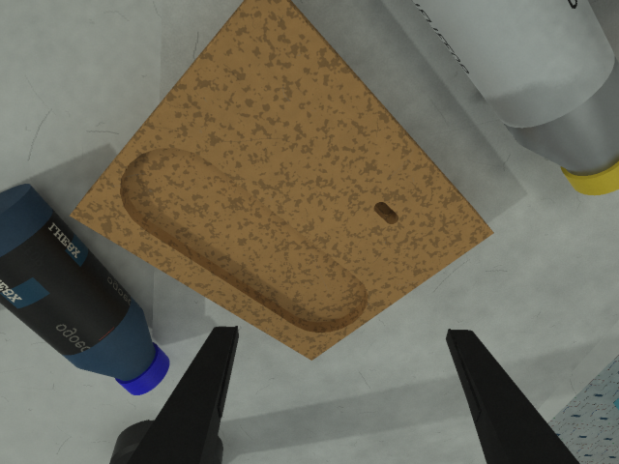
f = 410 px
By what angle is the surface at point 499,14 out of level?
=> around 21°
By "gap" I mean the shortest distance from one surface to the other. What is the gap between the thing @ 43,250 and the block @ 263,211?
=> around 0.01 m
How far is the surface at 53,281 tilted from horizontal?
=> around 43°
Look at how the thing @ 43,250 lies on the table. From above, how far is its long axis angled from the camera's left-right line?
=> around 69°
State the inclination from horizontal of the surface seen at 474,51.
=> around 56°
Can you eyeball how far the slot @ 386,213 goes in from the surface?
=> around 0.01 m
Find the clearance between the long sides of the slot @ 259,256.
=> around 0.05 m
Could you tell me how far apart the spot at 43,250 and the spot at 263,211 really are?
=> around 0.10 m
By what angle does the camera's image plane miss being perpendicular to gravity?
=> around 35°
